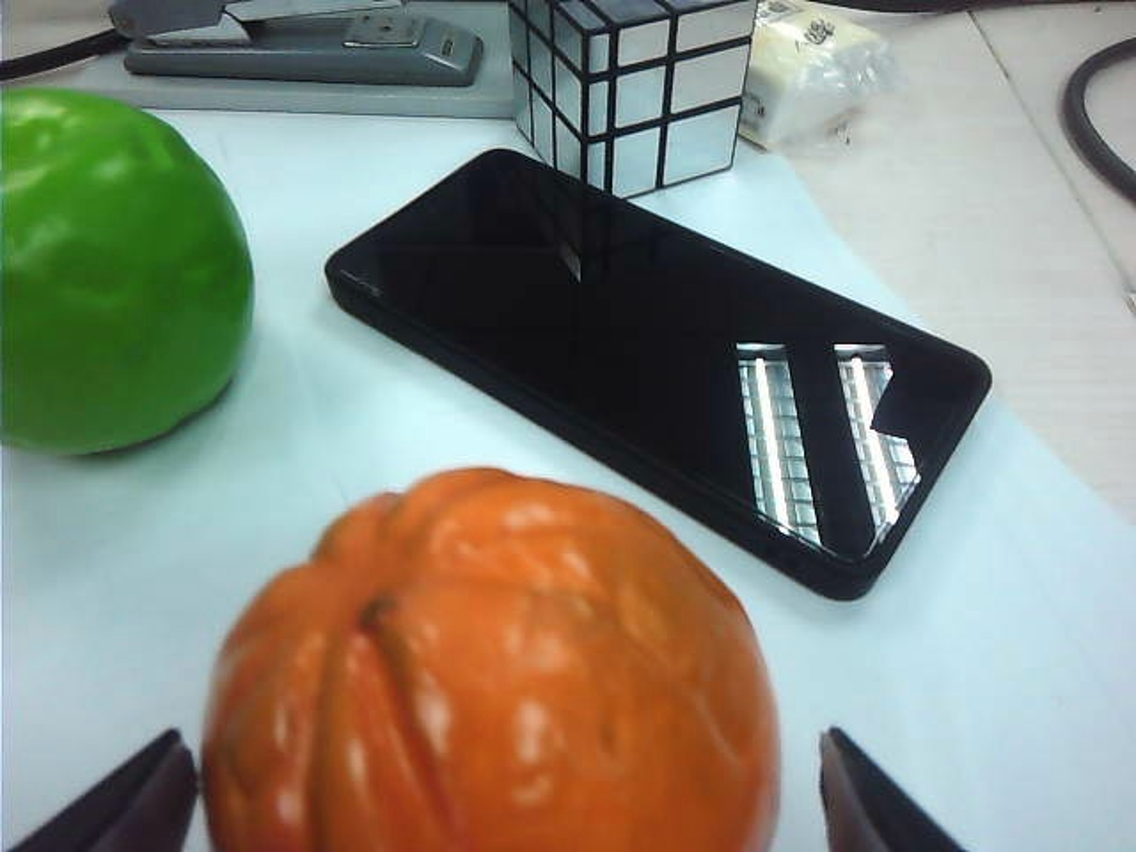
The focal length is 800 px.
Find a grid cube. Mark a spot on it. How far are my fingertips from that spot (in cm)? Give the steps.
Where the fingertips would meet: pixel (502, 737), depth ≈ 9.6 cm
Grid cube: pixel (625, 84), depth ≈ 23.5 cm
Forward = object depth - fingertip depth = 23.5 - 9.6 = 13.9 cm
Right of the fingertips ≈ 2.3 cm
Down from the fingertips ≈ -13.6 cm
Total distance = √(forward² + right² + down²) = √(13.9² + 2.3² + (-13.6)²) = 19.6 cm
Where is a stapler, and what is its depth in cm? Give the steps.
Position in the image: (251, 39)
Edge pixels: (120, 32), (482, 46)
Apparent size = √((482 - 120)² + (46 - 32)²) = 362 px
Actual size ≈ 13.4 cm
Depth = focal length × actual size / apparent size = 800 × 13.4 / 362 = 29.6 cm
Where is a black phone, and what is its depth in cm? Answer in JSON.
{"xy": [799, 418], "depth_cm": 19.1}
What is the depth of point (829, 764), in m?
0.091
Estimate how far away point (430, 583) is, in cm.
9.1
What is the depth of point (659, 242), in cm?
23.2
